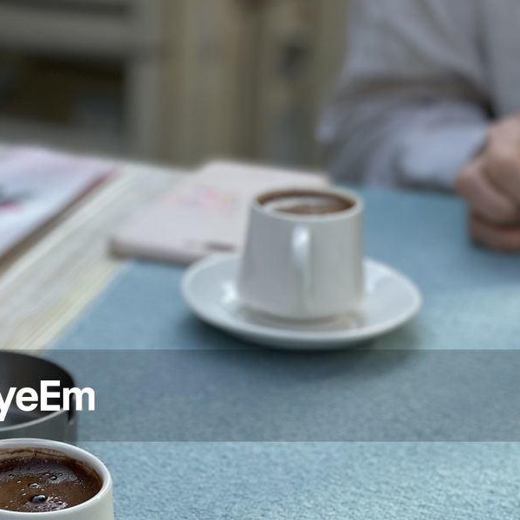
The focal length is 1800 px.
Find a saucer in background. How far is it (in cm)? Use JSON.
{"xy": [301, 335], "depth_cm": 85.1}
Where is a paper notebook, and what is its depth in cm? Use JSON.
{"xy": [204, 212], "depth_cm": 103.8}
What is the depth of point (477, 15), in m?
1.23
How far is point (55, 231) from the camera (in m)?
1.03
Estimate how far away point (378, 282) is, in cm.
92.5
